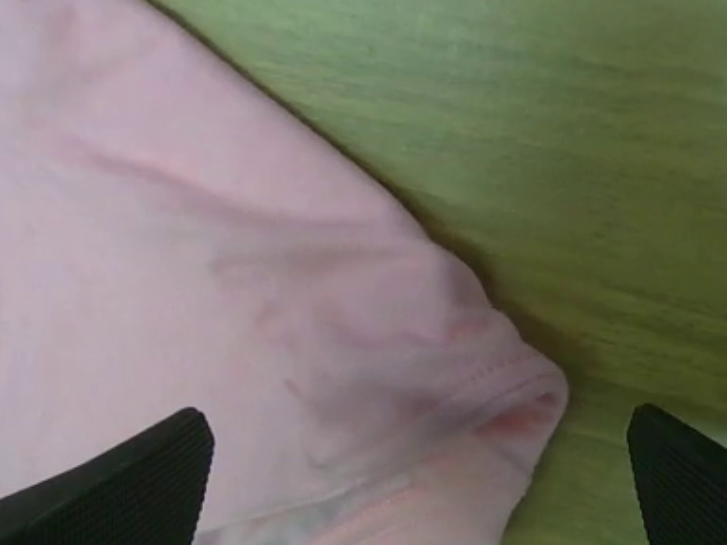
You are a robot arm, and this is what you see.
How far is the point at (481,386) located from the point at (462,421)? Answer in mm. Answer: about 11 mm
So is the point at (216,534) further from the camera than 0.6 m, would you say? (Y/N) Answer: N
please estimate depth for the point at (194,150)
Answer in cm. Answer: about 20.1 cm
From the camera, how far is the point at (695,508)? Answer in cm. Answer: about 10.5 cm
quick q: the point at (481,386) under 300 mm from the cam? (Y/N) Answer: Y
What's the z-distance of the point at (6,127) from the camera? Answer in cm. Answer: about 22.5 cm
